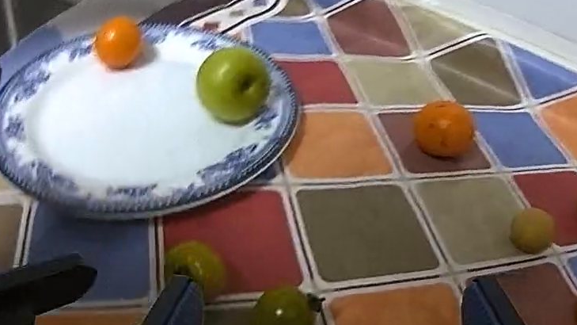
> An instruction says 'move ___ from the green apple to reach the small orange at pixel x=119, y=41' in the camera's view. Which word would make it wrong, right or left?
Right.
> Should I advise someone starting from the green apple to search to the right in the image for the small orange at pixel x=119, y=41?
No.
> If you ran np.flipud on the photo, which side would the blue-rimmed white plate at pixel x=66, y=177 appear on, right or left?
Left.
